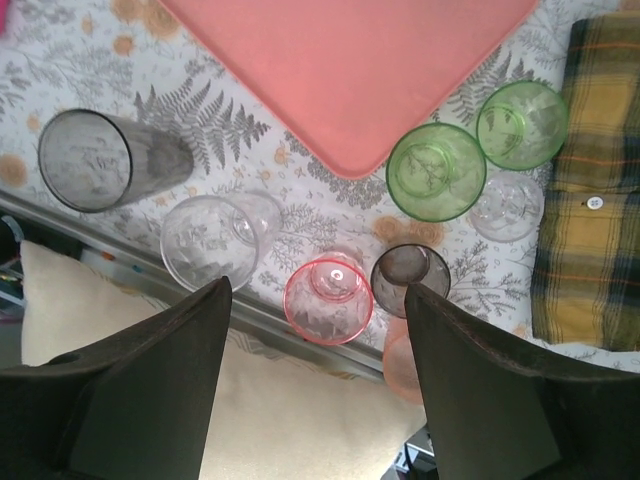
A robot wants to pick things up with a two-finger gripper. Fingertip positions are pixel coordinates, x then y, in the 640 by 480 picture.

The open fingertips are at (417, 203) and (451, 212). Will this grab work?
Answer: No

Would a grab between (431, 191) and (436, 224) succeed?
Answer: Yes

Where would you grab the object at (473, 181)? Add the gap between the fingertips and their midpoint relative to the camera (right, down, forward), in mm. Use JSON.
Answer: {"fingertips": [[436, 157], [453, 115]], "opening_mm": 38, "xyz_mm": [110, -91, 350]}

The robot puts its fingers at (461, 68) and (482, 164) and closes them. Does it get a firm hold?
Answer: No

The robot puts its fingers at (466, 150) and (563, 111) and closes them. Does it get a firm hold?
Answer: No

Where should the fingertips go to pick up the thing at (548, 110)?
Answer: [[508, 76], [516, 178]]

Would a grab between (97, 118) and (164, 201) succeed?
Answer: No

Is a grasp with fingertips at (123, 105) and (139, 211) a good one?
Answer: Yes

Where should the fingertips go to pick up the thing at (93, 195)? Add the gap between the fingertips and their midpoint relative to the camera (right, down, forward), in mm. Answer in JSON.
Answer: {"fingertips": [[101, 108], [113, 212]], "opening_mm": 90, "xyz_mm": [-189, -68, 344]}

